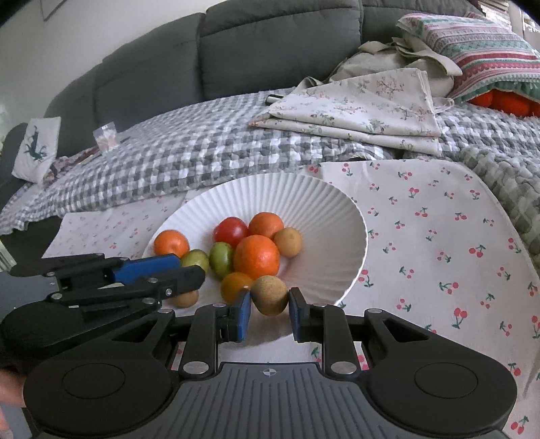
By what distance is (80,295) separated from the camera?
0.10 metres

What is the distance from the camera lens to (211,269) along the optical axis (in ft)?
0.73

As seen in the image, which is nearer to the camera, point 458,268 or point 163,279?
point 163,279

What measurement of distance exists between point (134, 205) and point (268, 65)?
1.940ft

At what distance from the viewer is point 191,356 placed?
61 millimetres

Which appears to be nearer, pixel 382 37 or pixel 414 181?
pixel 414 181

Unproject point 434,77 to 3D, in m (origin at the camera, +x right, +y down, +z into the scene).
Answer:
(0.302, -0.288, 0.326)

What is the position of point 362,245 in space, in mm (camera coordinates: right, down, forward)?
(69, 9, 182)

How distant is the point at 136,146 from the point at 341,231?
0.47 m

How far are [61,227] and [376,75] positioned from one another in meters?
0.75

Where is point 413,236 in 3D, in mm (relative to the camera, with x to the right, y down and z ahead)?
(137, 4, 214)

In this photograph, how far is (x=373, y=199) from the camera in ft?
0.88

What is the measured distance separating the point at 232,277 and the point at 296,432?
155 millimetres

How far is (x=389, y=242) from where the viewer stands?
221 millimetres

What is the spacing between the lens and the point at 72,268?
0.14 meters

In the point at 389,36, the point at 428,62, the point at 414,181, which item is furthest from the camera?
the point at 389,36

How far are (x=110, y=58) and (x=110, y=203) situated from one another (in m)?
0.98

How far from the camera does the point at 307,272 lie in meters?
0.21

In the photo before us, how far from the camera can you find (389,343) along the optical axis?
6.3 cm

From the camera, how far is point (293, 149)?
0.34 meters

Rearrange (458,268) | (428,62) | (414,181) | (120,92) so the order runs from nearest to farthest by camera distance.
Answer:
(458,268) < (414,181) < (428,62) < (120,92)

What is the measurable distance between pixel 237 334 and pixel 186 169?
13.60 inches

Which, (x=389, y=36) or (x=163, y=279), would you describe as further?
(x=389, y=36)
